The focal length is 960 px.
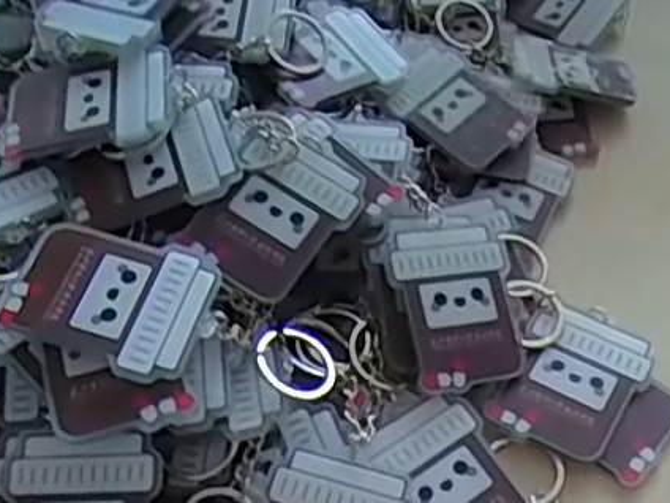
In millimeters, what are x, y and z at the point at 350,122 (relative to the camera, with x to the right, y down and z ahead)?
(5, -44, 329)

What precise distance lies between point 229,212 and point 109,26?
0.263 feet

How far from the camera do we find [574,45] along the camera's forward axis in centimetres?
42.0

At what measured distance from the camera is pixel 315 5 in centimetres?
37.3

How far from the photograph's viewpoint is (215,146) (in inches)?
11.74

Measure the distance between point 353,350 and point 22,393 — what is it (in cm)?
9.6

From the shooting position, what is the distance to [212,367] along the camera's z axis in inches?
10.85

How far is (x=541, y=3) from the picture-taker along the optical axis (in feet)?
1.43

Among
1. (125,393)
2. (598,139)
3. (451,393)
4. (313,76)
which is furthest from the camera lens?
(598,139)

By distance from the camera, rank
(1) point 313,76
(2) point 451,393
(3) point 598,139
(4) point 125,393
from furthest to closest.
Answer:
(3) point 598,139
(1) point 313,76
(2) point 451,393
(4) point 125,393

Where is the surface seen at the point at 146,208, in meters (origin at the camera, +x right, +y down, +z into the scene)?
(-0.057, -0.013, 0.292)

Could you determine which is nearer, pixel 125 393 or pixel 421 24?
pixel 125 393

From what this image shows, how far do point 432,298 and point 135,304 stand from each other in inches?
3.57

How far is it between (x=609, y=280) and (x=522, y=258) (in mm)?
31

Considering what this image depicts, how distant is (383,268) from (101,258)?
0.09 meters

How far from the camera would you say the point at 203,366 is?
0.906 feet

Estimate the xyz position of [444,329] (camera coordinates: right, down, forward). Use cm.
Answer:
(3.4, 2.4, 29.6)

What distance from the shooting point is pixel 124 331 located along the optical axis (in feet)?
0.86

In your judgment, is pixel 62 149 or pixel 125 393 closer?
pixel 125 393

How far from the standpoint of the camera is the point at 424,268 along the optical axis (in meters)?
0.30

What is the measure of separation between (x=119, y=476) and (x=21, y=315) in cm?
5.1

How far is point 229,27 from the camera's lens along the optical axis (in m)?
0.35
